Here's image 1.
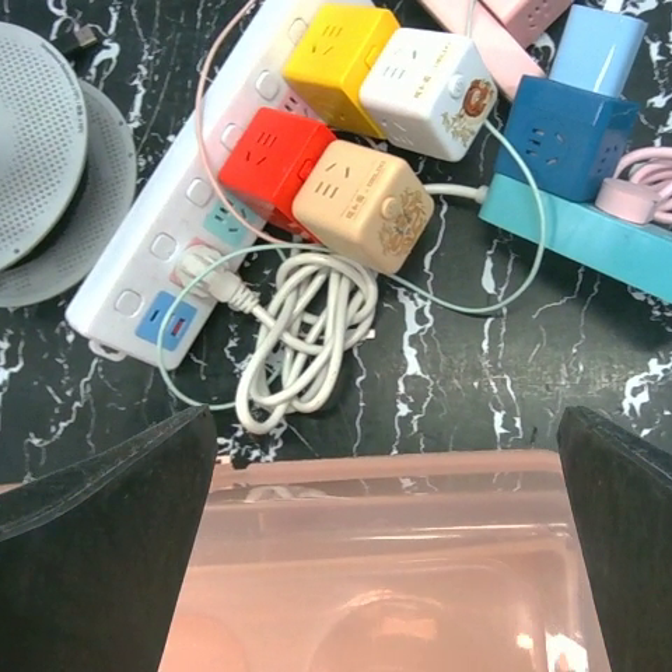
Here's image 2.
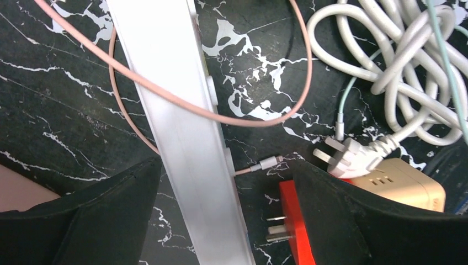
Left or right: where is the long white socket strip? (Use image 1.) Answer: Left
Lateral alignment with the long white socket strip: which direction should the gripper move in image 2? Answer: Left
